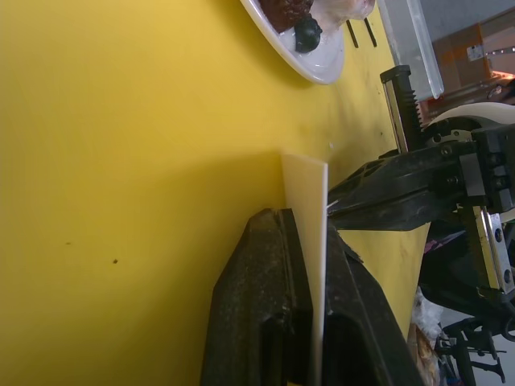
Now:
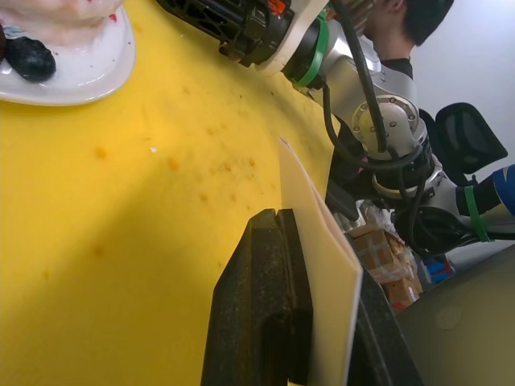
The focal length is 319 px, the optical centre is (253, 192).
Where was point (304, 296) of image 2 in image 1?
on the gripper
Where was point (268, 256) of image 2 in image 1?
on the gripper
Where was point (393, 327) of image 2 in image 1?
on the gripper
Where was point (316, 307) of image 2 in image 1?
on the gripper
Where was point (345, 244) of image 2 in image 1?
on the gripper
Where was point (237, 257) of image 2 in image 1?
on the gripper
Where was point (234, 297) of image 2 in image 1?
on the gripper
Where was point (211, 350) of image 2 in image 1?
on the gripper
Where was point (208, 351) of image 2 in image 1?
on the gripper
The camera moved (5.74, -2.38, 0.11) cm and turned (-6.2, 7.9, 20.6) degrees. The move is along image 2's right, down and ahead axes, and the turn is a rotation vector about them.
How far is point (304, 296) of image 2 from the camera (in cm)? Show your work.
Match in image 1: it moves with the camera, so can't triangulate
Depth: about 5.6 cm
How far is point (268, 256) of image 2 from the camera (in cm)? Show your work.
Match in image 1: it moves with the camera, so can't triangulate
Depth: about 6.1 cm
